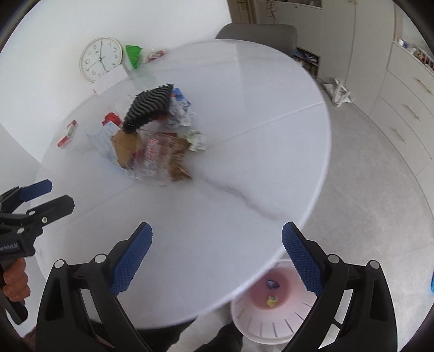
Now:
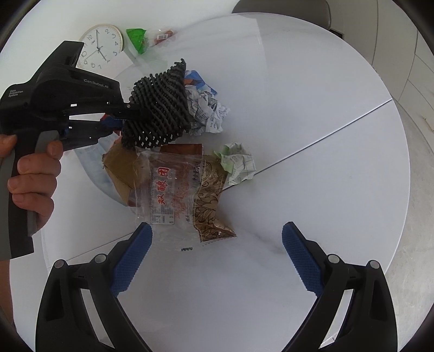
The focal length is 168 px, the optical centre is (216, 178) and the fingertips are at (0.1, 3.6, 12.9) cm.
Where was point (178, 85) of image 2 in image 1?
[164, 99]
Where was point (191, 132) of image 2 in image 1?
[170, 126]
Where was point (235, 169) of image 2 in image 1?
[194, 142]
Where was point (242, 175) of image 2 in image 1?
[198, 146]
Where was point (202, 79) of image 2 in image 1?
[181, 94]
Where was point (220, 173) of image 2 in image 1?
[186, 145]
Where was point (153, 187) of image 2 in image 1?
[146, 150]
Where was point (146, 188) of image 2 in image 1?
[141, 152]
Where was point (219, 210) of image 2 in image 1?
[183, 164]
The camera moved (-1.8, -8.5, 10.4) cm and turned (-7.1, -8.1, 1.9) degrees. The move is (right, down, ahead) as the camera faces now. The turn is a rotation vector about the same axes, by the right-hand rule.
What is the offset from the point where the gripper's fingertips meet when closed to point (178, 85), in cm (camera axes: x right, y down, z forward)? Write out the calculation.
In image 1: (164, 99)
Lens distortion: too large to triangulate
Depth ≈ 17.0 cm
Right of the camera ≈ -4.4 cm
Down from the camera ≈ -10.8 cm
Offset = (right, down, depth) - fingertips = (-4.4, -10.8, 17.0) - (0.1, 3.6, 12.9) = (-4.5, -14.4, 4.1) cm
Would closing now pinch that exact spot? no
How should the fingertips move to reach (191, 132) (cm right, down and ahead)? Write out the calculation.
In image 1: (170, 126)
Lens distortion: too large to triangulate
Depth ≈ 21.3 cm
Right of the camera ≈ -3.3 cm
Down from the camera ≈ -6.2 cm
Offset = (right, down, depth) - fingertips = (-3.3, -6.2, 21.3) - (0.1, 3.6, 12.9) = (-3.4, -9.8, 8.4) cm
Would closing now pinch that exact spot? no
